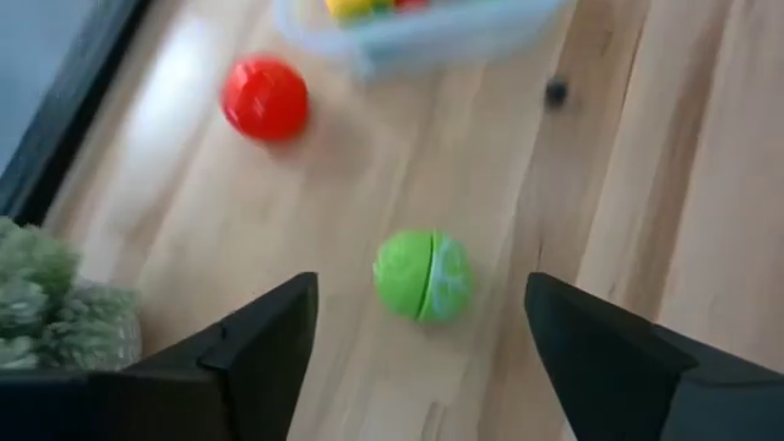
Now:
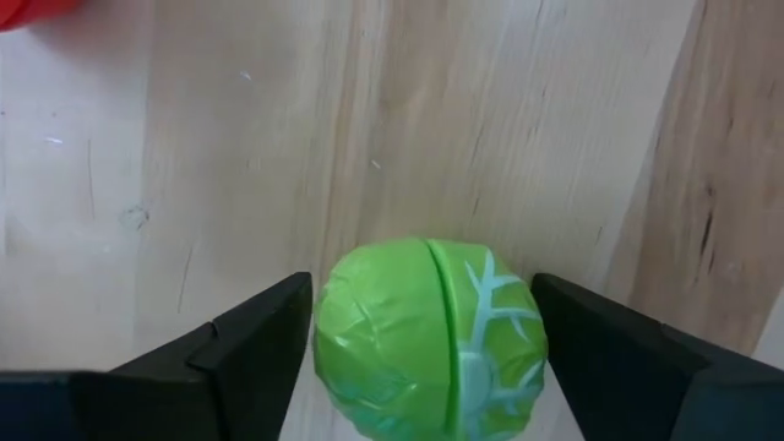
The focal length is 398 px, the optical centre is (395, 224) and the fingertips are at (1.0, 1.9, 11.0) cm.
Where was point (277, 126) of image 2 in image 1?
[356, 193]
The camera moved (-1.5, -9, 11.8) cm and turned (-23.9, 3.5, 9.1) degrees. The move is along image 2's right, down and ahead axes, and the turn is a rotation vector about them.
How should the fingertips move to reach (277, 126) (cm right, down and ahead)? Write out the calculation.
Same point in image 1: (356, 193)
Lens distortion: small
Without the rotation = (356, 193) rotated by (23.9, -3.5, -9.1) degrees = (305, 19)
Parallax in y = 19 − 126 = -107 px
Pixels from centre = 19 − 224 = -205 px
Depth = (focal length × move down − pixels from centre × move ahead) ÷ parallax = (398 × (-9) − (-205) × 11.8) ÷ (-107) = (-3582 − (-2419)) ÷ (-107) = -1163 ÷ (-107) = 10.9 cm
Right of the camera = (x − centre x) × depth ÷ focal length = (277 − 395) × 10.9 ÷ 398 = -3.2 cm
Down from the camera = (y − centre y) × depth ÷ focal length = (126 − 224) × 10.9 ÷ 398 = -2.7 cm
Offset = (right, down, depth) − fingertips = (-3.2, -2.7, 10.9) − (1.0, 1.9, 11.0) = (-4.2, -4.6, -0.1) cm
Is that point where the fingertips would close? no
